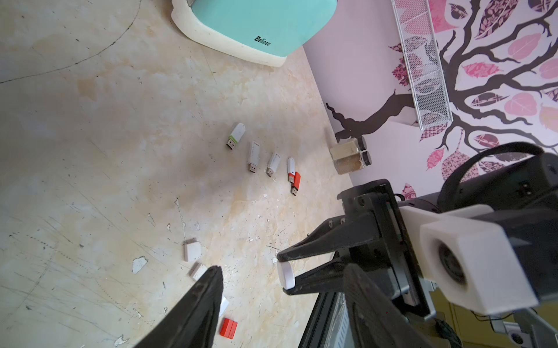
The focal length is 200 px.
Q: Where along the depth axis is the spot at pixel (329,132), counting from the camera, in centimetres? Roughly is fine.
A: 69 cm
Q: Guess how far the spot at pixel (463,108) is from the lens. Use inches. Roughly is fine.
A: 23 in
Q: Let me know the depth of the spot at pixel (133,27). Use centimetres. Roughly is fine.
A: 23 cm
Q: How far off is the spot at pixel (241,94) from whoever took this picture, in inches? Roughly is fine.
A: 14 in
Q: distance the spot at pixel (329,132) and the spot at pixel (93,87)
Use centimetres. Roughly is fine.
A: 61 cm
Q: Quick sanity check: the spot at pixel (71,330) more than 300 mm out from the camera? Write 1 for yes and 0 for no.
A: 0
